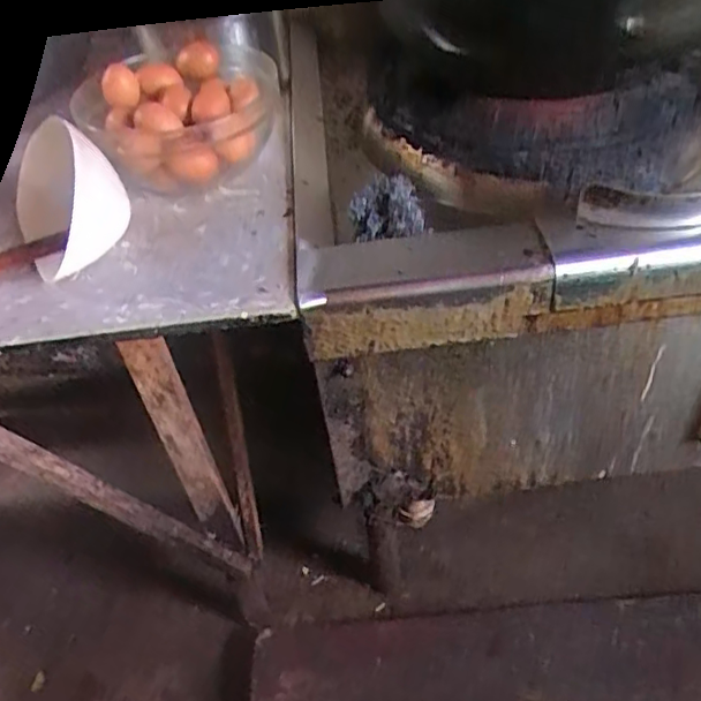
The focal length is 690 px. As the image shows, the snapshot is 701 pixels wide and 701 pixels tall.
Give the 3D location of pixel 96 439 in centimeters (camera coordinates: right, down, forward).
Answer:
(-56.7, 19.9, 153.7)

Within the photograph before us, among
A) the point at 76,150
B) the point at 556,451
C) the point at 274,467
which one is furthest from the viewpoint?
the point at 274,467

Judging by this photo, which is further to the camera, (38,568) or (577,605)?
(38,568)

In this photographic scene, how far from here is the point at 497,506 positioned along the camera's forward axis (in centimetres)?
135.0

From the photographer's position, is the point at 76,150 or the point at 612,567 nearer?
the point at 76,150

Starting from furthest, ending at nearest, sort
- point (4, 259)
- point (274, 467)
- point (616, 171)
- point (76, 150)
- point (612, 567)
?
point (274, 467)
point (612, 567)
point (616, 171)
point (4, 259)
point (76, 150)

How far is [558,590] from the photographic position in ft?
4.28

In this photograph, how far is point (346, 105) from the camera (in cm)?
95.7

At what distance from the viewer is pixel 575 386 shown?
795mm

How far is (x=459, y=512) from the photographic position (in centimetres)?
134.1

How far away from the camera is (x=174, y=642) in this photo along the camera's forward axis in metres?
1.19

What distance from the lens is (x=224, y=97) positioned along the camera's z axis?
0.80 metres

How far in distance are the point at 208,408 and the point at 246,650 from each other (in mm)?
444

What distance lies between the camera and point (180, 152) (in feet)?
2.49

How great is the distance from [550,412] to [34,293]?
58.8cm

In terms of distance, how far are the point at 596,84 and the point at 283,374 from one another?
0.80 m

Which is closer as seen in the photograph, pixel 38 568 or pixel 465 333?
pixel 465 333

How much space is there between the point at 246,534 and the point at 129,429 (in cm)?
58.6

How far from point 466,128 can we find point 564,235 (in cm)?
17.3

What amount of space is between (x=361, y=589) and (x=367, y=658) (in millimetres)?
141

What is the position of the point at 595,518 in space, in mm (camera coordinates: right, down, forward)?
(460, 315, 1295)

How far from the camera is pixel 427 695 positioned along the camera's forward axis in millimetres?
1057

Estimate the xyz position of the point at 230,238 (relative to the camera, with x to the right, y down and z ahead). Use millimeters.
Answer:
(-126, -118, 722)
